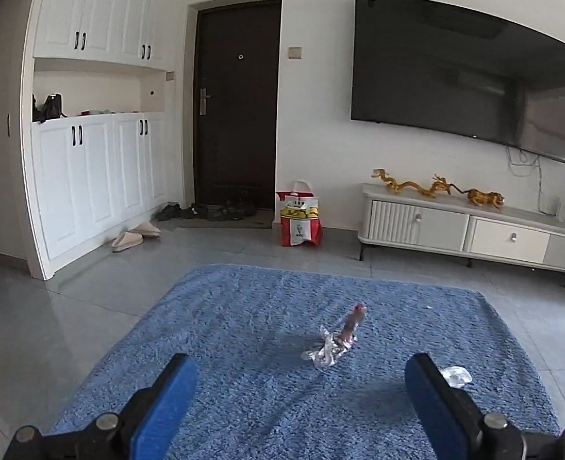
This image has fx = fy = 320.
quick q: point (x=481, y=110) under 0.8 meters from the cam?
No
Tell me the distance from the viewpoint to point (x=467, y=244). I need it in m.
The distance from the camera to point (x=467, y=244) is 1.61 meters.
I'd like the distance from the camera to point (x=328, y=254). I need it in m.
The camera sees point (x=328, y=254) at a depth of 1.90 meters.
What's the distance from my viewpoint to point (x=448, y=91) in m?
The camera is separated from point (x=448, y=91) by 1.60 meters.
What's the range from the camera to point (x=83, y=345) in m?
In this image, the depth of point (x=83, y=345) is roughly 1.08 meters.
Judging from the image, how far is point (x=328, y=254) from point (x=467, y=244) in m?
As the crow flies, point (x=328, y=254) to point (x=467, y=244) is 0.84 meters.
